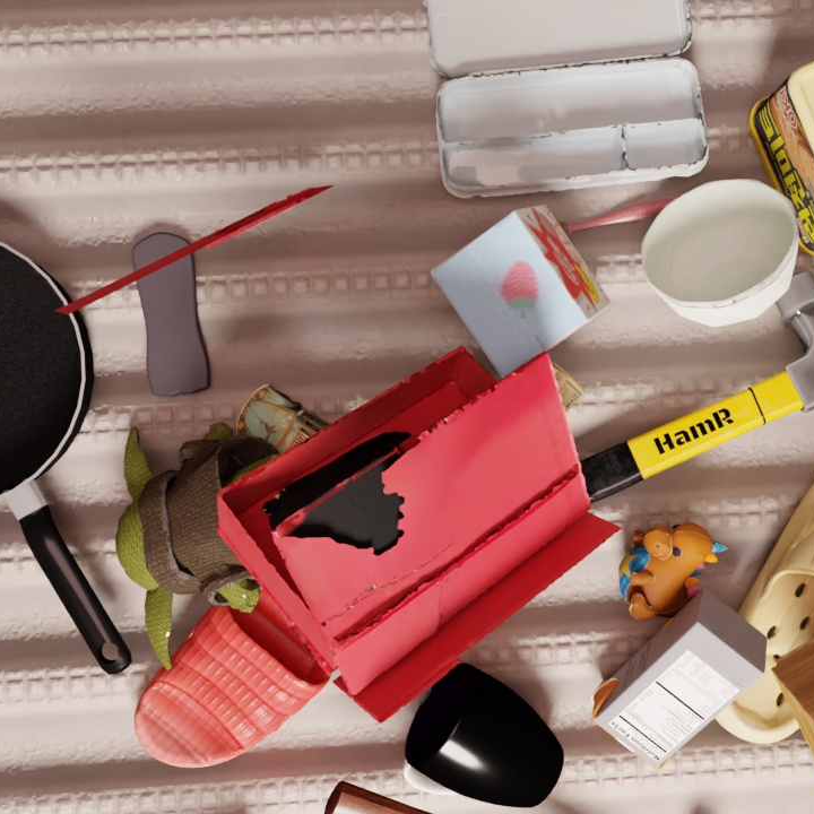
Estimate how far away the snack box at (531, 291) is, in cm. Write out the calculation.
Edges: (463, 323), (576, 247)
Real size: about 9.8 cm
Size in pixels = sqrt((576 - 463)^2 + (323 - 247)^2) = 136 px
Focal length: about 1040 px
Distance = focal length * real size / size in pixels = 1040 * 9.8 / 136 = 74.9 cm
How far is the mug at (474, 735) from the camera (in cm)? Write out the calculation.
Edges: (404, 750), (563, 750)
Real size: about 12.0 cm
Size in pixels = 563 - 404 = 159 px
Distance = focal length * real size / size in pixels = 1040 * 12.0 / 159 = 78.5 cm
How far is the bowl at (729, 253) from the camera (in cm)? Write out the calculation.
Edges: (641, 253), (797, 253)
Real size: about 11.7 cm
Size in pixels = 797 - 641 = 156 px
Distance = focal length * real size / size in pixels = 1040 * 11.7 / 156 = 78.0 cm
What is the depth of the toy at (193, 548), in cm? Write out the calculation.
Edges: (193, 440), (168, 668)
Real size: about 16.5 cm
Size in pixels = sqrt((193 - 168)^2 + (668 - 440)^2) = 229 px
Distance = focal length * real size / size in pixels = 1040 * 16.5 / 229 = 74.9 cm
